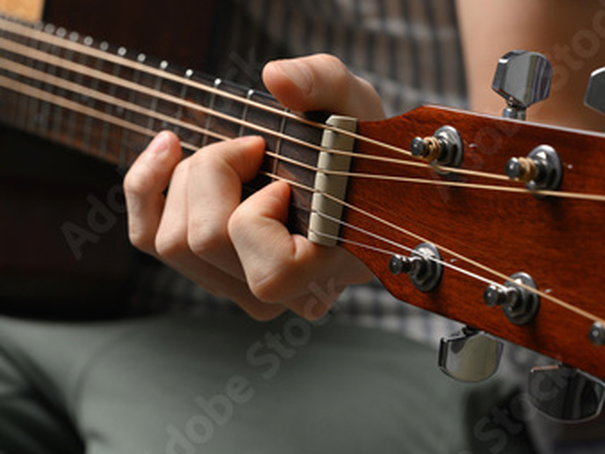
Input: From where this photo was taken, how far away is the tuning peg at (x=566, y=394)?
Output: roughly 37.1 cm
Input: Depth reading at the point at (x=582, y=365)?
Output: roughly 36.9 cm
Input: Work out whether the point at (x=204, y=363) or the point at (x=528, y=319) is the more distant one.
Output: the point at (x=204, y=363)
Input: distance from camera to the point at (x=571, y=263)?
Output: roughly 36.9 cm
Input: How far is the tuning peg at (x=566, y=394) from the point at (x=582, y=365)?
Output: roughly 0.9 cm
